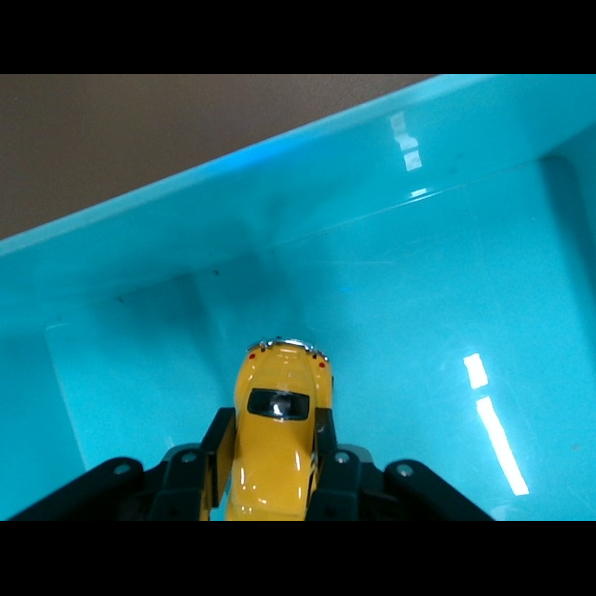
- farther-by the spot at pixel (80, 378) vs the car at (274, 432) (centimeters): 6.2
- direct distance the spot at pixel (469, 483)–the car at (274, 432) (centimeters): 11.1
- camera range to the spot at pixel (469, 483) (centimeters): 18.2
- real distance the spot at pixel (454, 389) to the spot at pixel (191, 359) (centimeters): 14.0
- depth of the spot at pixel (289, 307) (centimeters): 18.9
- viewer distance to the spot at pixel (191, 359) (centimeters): 19.9
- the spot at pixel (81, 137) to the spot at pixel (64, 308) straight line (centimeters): 9.6
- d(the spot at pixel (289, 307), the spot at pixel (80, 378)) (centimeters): 13.1
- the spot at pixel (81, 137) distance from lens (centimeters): 19.8
